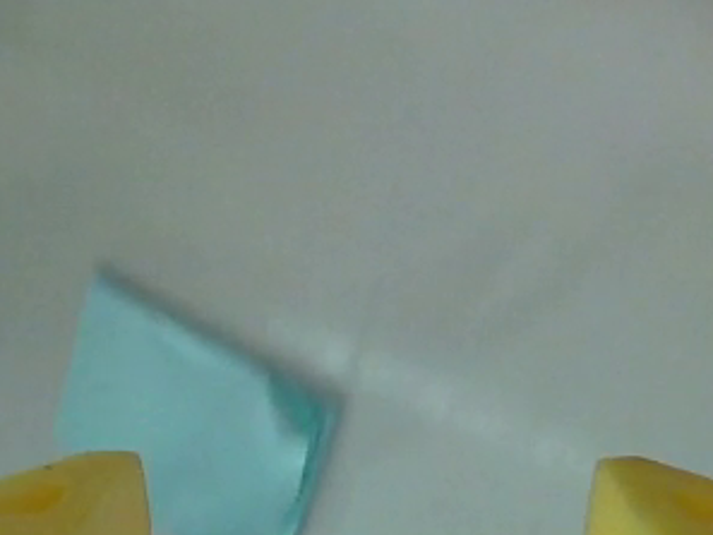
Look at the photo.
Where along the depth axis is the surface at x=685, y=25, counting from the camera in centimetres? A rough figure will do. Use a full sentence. From the viewpoint of this photo, the surface at x=685, y=25 is 17cm away.
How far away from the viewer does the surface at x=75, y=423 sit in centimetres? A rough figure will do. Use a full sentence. The photo places the surface at x=75, y=423 at a depth of 26cm.
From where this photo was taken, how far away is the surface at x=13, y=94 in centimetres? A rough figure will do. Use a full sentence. The range from the camera to the surface at x=13, y=94 is 25cm.
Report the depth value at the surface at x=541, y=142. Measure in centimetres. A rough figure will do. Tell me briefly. The surface at x=541, y=142 sits 19cm from the camera.
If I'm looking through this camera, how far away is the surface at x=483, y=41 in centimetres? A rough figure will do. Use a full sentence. Judging by eye, the surface at x=483, y=41 is 19cm from the camera.
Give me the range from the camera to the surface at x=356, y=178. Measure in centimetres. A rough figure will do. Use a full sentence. From the viewpoint of this photo, the surface at x=356, y=178 is 21cm away.
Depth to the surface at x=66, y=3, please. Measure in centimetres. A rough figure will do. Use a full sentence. The distance from the camera to the surface at x=66, y=3 is 24cm.
